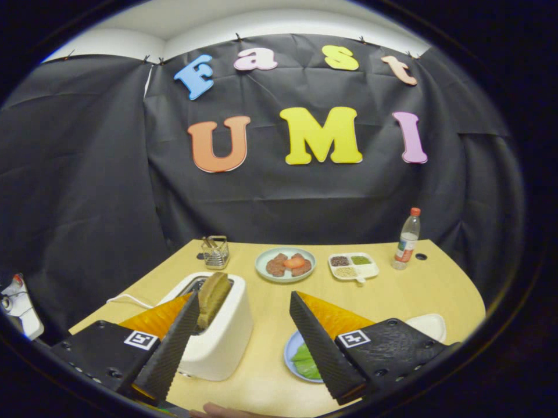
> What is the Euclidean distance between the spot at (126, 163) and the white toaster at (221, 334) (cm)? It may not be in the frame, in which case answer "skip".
96.9 centimetres
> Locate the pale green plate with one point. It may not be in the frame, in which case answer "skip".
(285, 265)
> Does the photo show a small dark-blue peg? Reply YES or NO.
NO
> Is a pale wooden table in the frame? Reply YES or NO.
YES
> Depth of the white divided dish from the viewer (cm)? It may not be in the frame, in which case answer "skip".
55.6 centimetres
